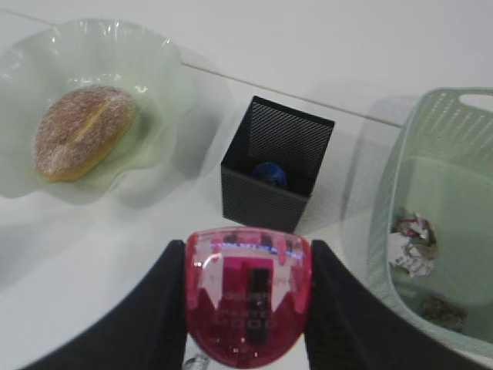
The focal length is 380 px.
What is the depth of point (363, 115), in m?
0.44
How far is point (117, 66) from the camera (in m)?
0.44
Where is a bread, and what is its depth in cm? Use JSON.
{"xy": [85, 125], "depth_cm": 35.2}
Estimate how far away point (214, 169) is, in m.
0.40
